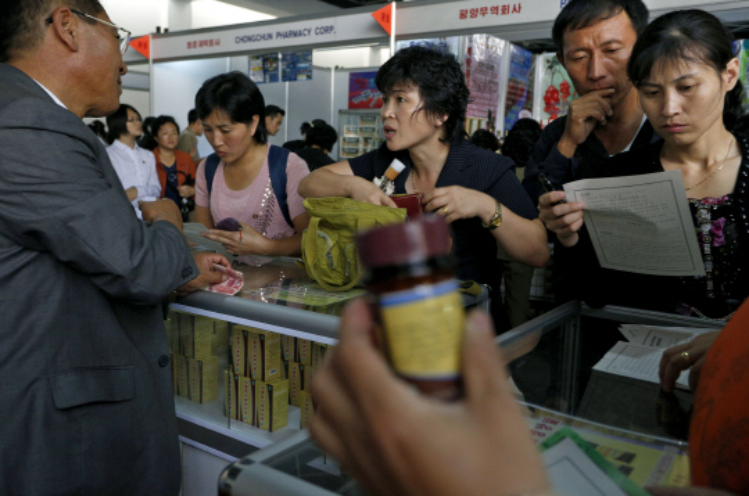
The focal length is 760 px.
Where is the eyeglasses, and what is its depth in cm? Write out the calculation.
Position in the image: (119, 31)
Opposite edges: (50, 17), (129, 40)
Span in the image = √((129 - 50)² + (40 - 17)²) = 82 px
True span ≈ 14.7 cm
Depth = focal length · true span / span in the image = 760 · 14.7 / 82 = 136.2 cm
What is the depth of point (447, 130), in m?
1.64
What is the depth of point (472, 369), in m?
0.59
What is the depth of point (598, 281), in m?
1.34
